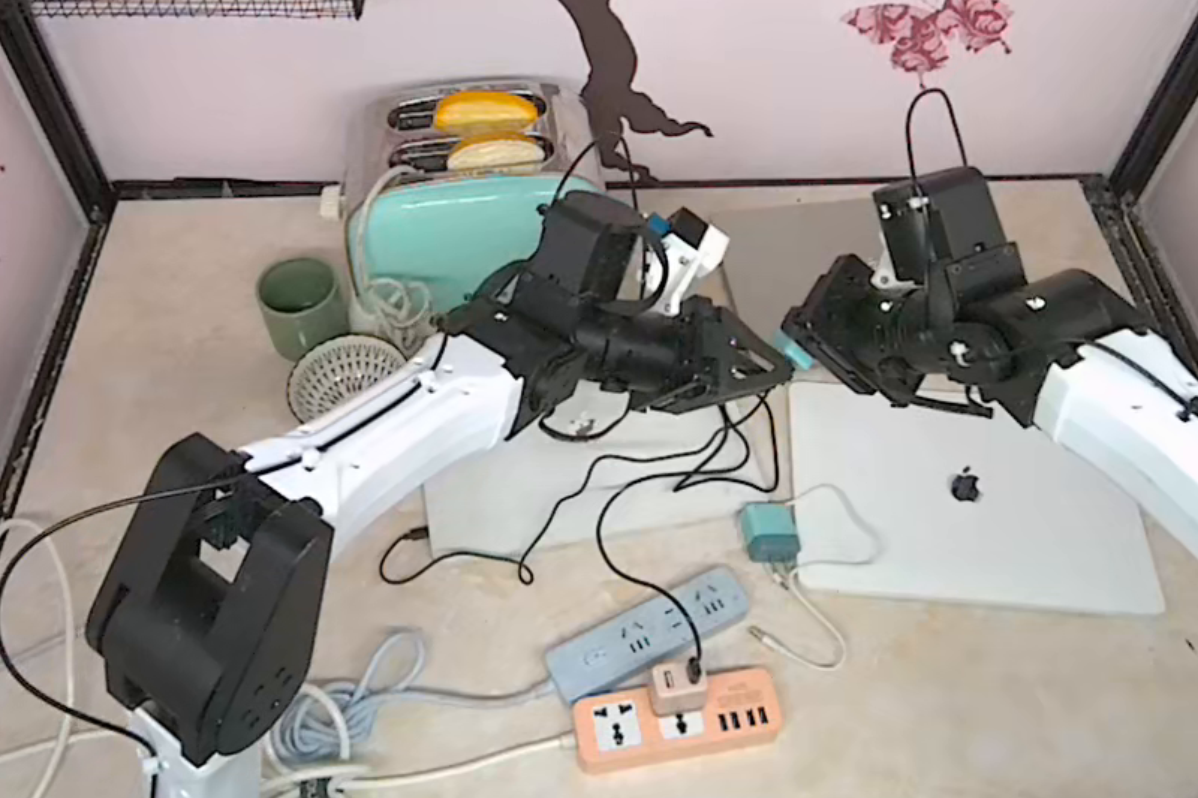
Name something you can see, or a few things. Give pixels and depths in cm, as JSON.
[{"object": "pink charger on orange strip", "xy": [671, 692], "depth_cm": 80.6}, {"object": "front orange bread slice", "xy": [478, 153], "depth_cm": 100.0}, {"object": "green ceramic cup", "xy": [301, 304], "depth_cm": 105.6}, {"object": "white usb cable", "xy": [789, 569], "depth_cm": 93.0}, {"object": "orange power strip", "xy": [740, 710], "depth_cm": 83.8}]
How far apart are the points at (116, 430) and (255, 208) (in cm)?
31.3
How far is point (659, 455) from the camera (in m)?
0.884
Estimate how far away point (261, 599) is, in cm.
48.6
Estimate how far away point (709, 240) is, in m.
0.818
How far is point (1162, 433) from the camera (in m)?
0.520
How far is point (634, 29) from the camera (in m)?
1.134
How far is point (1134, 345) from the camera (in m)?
0.560
